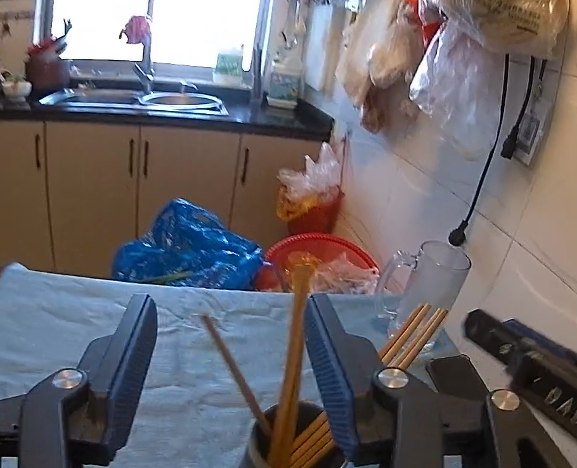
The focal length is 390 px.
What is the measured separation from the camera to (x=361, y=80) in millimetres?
994

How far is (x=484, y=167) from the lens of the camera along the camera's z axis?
68.9 centimetres

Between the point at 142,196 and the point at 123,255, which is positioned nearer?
the point at 123,255

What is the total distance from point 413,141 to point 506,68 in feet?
1.197

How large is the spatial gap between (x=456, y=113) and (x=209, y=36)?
1492 mm

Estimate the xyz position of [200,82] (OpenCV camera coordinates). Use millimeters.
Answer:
(-419, -742, 1774)

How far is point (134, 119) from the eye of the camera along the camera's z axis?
1.255m

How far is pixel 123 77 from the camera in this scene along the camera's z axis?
1.660 metres

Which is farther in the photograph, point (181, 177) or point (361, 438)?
point (181, 177)

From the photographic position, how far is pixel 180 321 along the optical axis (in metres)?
0.508

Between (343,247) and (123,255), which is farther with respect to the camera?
(343,247)

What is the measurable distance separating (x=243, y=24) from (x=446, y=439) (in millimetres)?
2016

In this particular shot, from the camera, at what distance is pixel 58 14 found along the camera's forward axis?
1.469m

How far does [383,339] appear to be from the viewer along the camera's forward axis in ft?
1.854

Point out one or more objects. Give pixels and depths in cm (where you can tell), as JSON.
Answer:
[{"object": "blue-grey cloth", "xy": [45, 351], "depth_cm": 38.9}, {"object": "glass mug", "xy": [422, 282]}]

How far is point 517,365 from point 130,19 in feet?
5.622

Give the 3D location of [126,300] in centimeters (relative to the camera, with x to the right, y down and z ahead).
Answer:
(-22.7, 9.8, 51.6)

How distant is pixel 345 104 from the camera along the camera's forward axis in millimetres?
1327
